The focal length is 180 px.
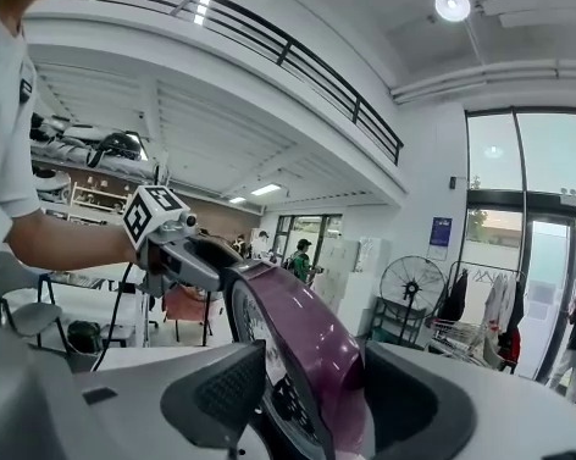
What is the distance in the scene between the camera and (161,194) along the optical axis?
0.27 m

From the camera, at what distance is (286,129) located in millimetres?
1869

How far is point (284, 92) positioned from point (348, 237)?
2983mm

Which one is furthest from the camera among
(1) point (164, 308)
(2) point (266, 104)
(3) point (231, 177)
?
(3) point (231, 177)

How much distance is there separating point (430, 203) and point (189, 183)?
21.912 ft

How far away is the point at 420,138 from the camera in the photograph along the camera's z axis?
2.89m

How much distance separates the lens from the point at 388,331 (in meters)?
2.43

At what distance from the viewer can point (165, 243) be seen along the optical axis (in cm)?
23.5

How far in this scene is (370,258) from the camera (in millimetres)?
2888

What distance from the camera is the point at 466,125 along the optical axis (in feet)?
7.37

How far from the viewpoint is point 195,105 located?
6.768 feet

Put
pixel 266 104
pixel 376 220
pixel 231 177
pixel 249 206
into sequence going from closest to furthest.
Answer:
pixel 266 104
pixel 376 220
pixel 231 177
pixel 249 206

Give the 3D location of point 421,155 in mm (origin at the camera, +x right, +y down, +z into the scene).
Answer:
(2399, -1463, 2819)

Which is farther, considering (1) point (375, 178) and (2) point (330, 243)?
(2) point (330, 243)

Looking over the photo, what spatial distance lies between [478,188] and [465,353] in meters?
2.51

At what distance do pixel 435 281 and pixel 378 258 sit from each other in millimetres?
965

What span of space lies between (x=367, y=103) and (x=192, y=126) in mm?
2733

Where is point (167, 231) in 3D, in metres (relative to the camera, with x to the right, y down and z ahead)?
(-0.176, -0.002, 0.254)

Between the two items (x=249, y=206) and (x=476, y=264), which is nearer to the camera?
(x=476, y=264)

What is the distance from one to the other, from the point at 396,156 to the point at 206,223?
569.6cm

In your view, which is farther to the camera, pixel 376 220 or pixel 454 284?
pixel 376 220

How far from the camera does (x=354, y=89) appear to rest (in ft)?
8.01

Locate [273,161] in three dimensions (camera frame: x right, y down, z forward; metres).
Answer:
(-0.248, -1.149, 3.092)
